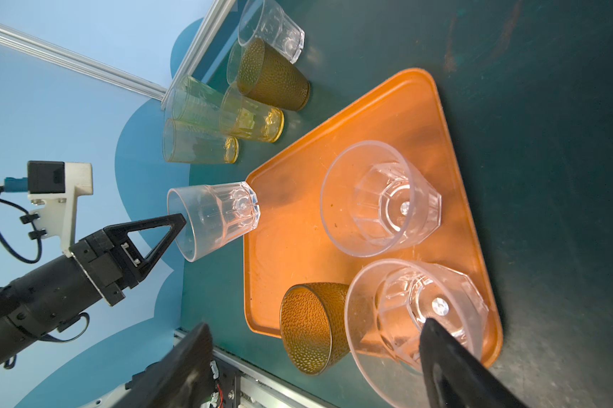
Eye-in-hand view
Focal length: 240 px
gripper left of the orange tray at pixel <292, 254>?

no

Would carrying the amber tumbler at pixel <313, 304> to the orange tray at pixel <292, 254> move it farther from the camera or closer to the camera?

farther

